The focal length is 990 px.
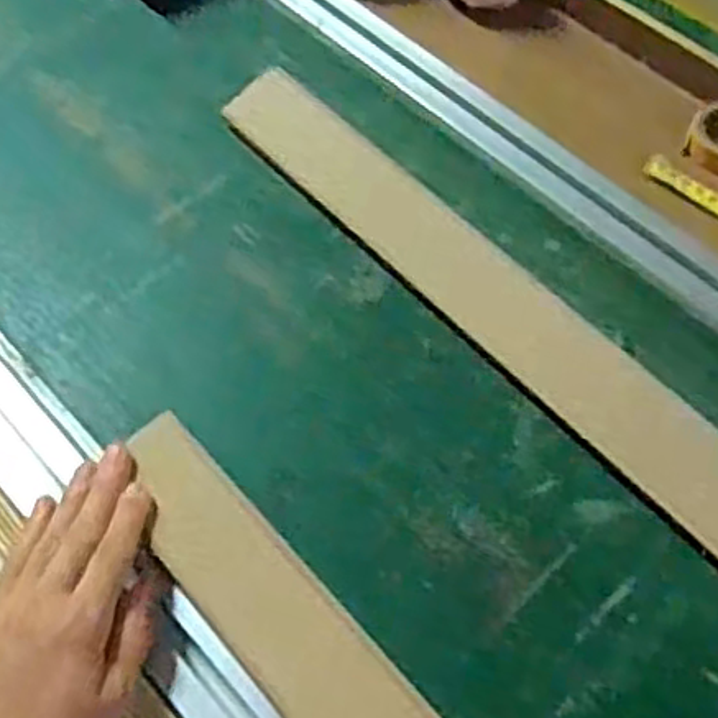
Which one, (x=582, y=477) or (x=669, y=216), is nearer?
(x=582, y=477)

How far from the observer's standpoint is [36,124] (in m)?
0.68

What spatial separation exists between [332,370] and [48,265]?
18.9cm

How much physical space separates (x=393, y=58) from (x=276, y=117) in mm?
118

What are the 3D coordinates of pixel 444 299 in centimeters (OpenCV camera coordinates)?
(5.0, -3.5, 58.6)

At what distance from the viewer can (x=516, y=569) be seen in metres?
0.51

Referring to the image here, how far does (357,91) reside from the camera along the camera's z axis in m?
0.68

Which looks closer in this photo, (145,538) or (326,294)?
(145,538)

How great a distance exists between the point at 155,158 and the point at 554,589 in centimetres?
37.4

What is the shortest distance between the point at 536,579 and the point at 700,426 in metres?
0.11

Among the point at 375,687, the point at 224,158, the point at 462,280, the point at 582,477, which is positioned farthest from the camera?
the point at 224,158

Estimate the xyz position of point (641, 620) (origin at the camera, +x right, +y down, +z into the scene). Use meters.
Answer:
(0.137, 0.126, 0.490)

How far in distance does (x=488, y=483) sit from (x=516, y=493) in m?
0.01

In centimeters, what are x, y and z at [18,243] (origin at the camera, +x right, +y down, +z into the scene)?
(-21.1, -7.1, 61.4)

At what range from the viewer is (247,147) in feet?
2.15

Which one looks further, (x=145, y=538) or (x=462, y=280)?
(x=462, y=280)

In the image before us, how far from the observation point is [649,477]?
0.52 m

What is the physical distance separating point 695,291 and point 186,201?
0.32 metres

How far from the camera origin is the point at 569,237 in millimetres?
605

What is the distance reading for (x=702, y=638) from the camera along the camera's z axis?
0.48 meters

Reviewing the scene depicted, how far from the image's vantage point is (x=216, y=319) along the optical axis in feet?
1.91

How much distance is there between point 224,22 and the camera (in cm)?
72.2

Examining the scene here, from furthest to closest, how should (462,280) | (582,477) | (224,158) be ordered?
1. (224,158)
2. (462,280)
3. (582,477)
